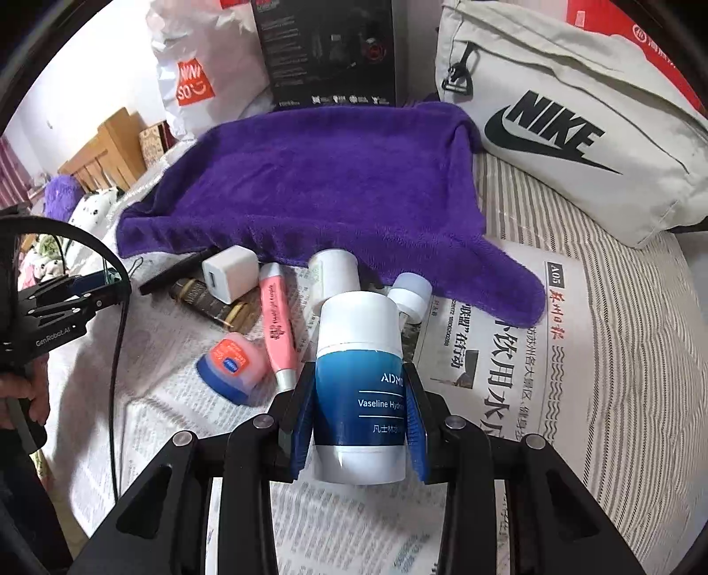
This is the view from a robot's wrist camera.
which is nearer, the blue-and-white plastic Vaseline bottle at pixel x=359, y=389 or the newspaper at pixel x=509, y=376 The blue-and-white plastic Vaseline bottle
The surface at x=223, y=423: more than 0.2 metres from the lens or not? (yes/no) No
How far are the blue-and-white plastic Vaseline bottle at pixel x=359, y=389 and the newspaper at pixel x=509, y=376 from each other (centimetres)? 9.5 centimetres
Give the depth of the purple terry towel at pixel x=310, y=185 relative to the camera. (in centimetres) 22.9 centimetres
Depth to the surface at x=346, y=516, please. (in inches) 3.9 inches
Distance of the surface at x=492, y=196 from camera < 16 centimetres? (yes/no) No
